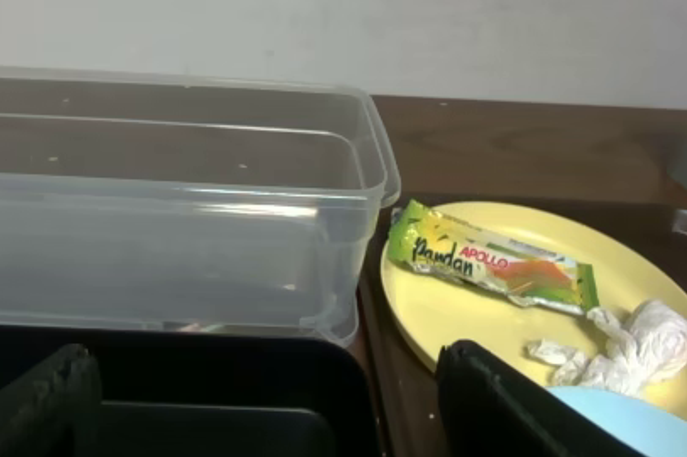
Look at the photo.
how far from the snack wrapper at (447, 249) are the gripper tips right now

about 29.1 cm

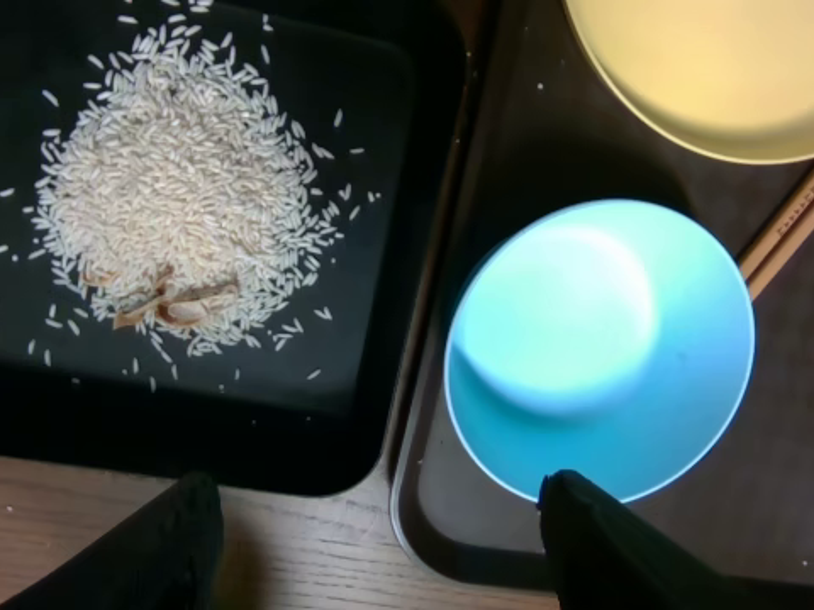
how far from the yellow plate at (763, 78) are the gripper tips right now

about 25.2 cm

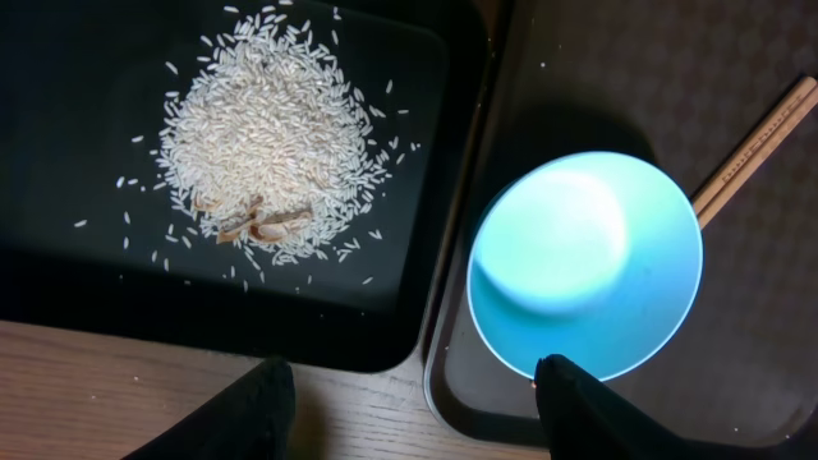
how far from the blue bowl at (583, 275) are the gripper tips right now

about 18.9 cm

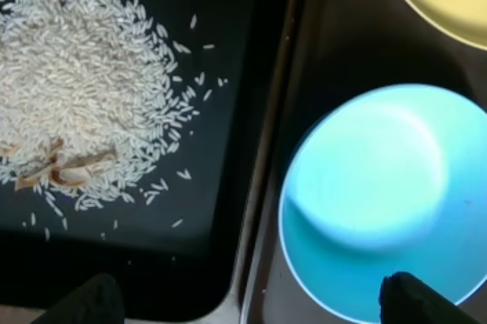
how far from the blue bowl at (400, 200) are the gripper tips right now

about 18.8 cm

